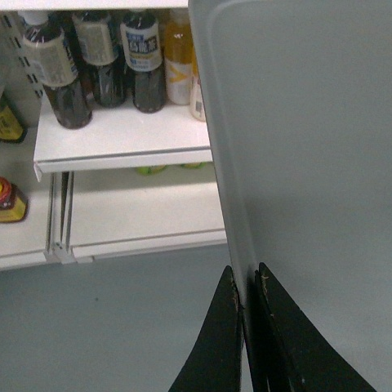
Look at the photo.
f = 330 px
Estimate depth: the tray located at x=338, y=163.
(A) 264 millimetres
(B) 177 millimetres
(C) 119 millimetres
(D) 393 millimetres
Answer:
C
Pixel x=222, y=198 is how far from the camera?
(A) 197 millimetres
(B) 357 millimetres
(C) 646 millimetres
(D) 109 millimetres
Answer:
D
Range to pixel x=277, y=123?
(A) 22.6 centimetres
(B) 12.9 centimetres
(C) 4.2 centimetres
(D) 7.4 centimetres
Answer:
B
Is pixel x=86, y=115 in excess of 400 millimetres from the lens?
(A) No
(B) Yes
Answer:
B
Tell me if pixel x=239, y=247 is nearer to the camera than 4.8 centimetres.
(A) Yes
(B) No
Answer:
B
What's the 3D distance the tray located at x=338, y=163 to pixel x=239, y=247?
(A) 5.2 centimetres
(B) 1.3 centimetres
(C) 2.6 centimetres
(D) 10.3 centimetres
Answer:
A
